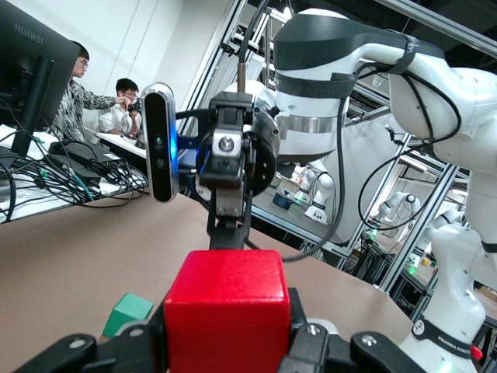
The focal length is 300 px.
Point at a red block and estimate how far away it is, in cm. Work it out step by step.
Position in the image: (227, 302)
Endpoints: (165, 311), (290, 311)
Span in pixels = 290 − 165 = 125 px
Real span ≈ 4.9 cm
Depth = focal length × real span ÷ span in pixels = 300 × 4.9 ÷ 125 = 11.8 cm
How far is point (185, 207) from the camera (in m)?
1.344
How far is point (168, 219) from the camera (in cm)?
109.5
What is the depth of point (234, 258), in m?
0.152
